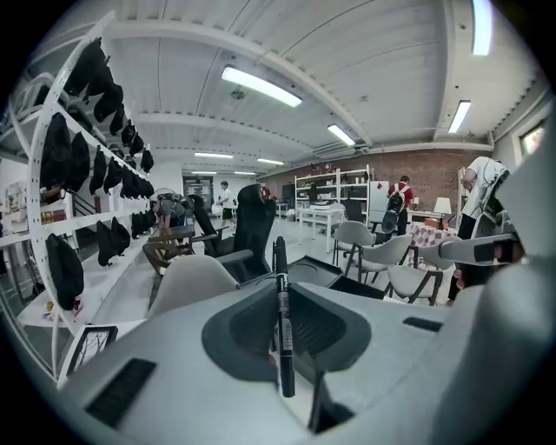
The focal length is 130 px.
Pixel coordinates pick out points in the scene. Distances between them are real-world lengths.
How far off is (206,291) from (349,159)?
195.63 inches

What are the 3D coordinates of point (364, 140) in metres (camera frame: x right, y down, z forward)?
(2.325, -2.173, 2.898)

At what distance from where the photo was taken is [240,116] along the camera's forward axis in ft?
7.537

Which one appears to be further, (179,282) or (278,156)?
(278,156)

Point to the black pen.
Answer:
(281,260)

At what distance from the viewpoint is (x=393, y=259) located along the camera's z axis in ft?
2.723

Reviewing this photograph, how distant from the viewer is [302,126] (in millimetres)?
2841

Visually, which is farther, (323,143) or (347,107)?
(323,143)

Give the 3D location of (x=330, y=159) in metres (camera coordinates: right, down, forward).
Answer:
(1.861, -2.196, 4.369)

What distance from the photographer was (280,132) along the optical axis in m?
3.195

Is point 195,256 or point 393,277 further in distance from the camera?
point 393,277

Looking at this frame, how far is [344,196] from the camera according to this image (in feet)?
12.714

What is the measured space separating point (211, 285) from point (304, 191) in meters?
4.817

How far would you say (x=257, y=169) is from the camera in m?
4.911

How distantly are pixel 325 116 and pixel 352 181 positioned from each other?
2113 millimetres

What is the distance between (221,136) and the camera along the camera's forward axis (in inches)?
119.49

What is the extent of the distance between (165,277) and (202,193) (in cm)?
493.9

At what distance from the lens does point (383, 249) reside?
0.837 meters

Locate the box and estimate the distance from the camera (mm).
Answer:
[317, 270], 338 mm
